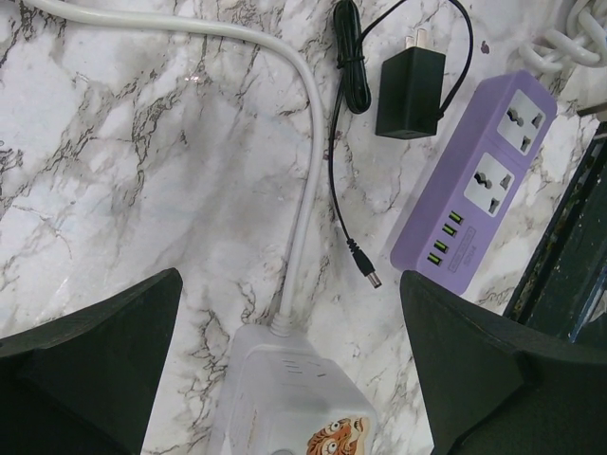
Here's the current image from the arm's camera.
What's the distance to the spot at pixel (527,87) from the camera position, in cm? 25.1 cm
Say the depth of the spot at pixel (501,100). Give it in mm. 247 mm
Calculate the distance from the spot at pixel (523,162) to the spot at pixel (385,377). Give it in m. 0.186 m
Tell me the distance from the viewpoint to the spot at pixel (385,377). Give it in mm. 281 mm
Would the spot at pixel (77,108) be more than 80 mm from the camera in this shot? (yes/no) Yes
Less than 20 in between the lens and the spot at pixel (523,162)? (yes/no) Yes
